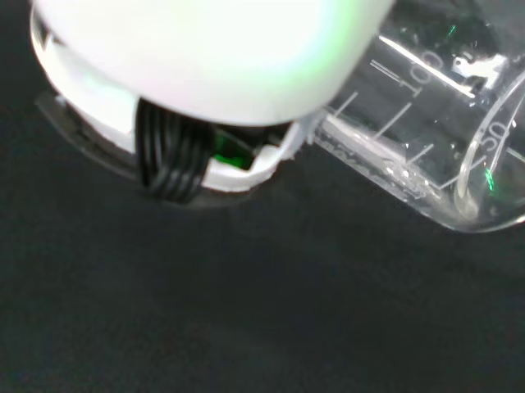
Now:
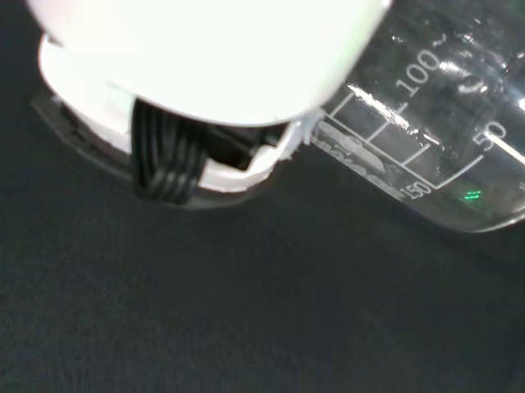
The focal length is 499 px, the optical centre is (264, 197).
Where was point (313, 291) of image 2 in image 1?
[370, 366]
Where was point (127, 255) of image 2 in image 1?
[145, 324]
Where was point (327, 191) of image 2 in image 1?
[375, 242]
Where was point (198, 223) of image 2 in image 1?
[222, 285]
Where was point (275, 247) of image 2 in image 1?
[315, 311]
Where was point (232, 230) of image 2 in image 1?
[262, 292]
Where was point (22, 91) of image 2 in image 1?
[50, 165]
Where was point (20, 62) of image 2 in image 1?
[50, 139]
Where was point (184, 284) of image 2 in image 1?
[209, 357]
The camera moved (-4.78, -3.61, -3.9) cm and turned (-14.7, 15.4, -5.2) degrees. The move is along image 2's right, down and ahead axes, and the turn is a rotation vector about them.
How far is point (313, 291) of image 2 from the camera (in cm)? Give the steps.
Match in image 1: (370, 366)
Lens distortion: small
With the camera's turn undone = (370, 366) rotated by (14.7, -15.4, 5.2) degrees = (223, 232)
Shift in x = 223 - 313 = -90 px
Pixels from centre = 223 - 264 = -41 px
Depth = (focal length * move right - pixels from centre * move ahead) / shift = (499 * (-4.78) - (-41) * (-3.9)) / (-90) = (-2385.22 - 159.9) / (-90) = -2545.12 / (-90) = 28.3 cm
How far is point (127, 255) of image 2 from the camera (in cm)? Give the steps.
Match in image 1: (145, 324)
Lens distortion: small
With the camera's turn undone = (145, 324) rotated by (14.7, -15.4, 5.2) degrees = (-11, 181)
Shift in x = -11 - 127 = -138 px
Pixels from centre = -11 - 264 = -275 px
Depth = (focal length * move right - pixels from centre * move ahead) / shift = (499 * (-4.78) - (-275) * (-3.9)) / (-138) = (-2385.22 - 1072.5) / (-138) = -3457.72 / (-138) = 25.1 cm
